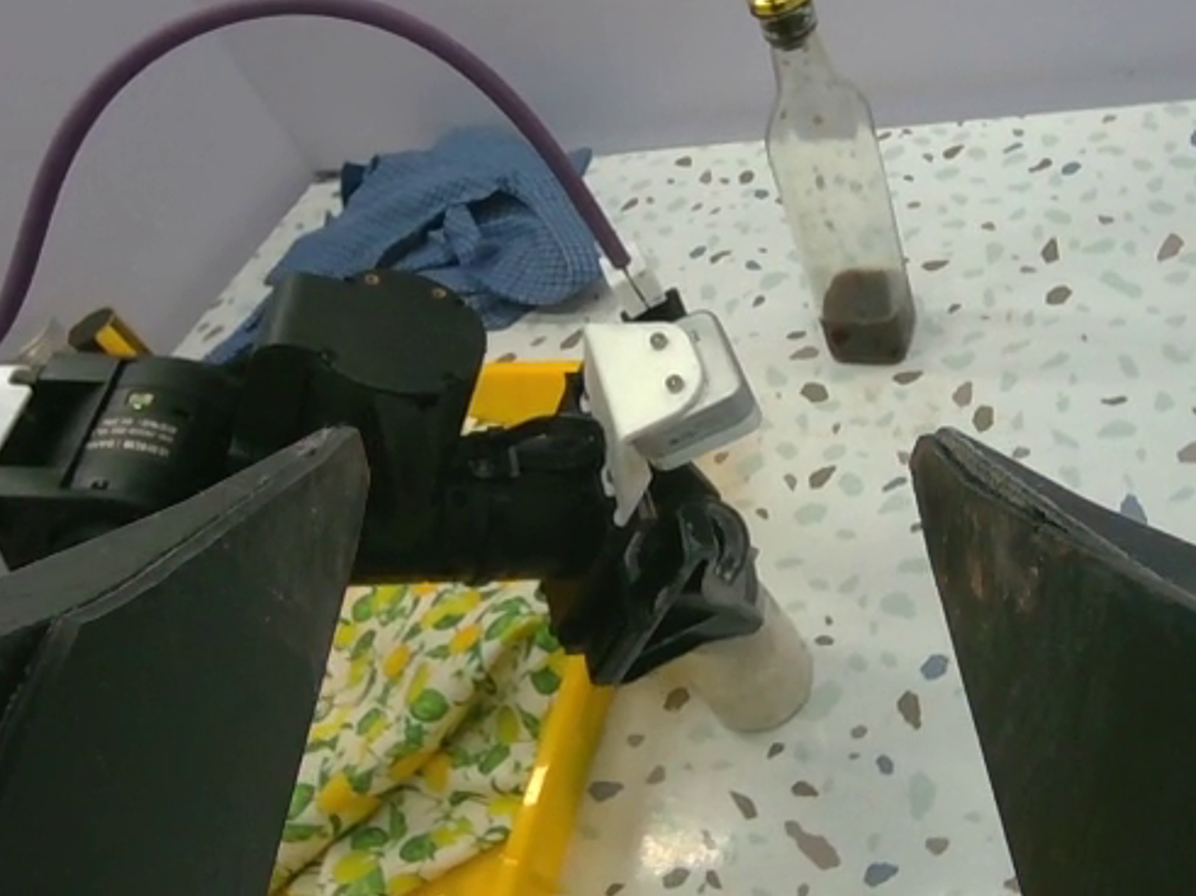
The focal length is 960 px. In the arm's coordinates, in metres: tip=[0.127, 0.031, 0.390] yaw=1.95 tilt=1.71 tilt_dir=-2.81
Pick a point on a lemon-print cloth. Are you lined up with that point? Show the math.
Lemon-print cloth: at (442, 673)
Going straight down, the gripper lands: below the picture
Gap right in the picture ≈ -0.236 m
Gap up in the picture ≈ 0.164 m
Picture right, in the arm's axes = (cos(yaw), sin(yaw)) = (cos(1.95), sin(1.95)) = (-0.370, 0.929)
Picture up, in the arm's axes = (-sin(yaw), cos(yaw)) = (-0.929, -0.370)
Move = gap right · picture right + gap up · picture up = -0.236 · (-0.370, 0.929) + 0.164 · (-0.929, -0.370) = (-0.065, -0.280) m
Target = tip + move = (0.127, 0.031) + (-0.065, -0.280) = (0.062, -0.249) m
Length of the move = √((-0.065)² + (-0.280)²) = 0.287 m
Lined up (within 0.02 m)? 0.287 ≥ 0.02, so no
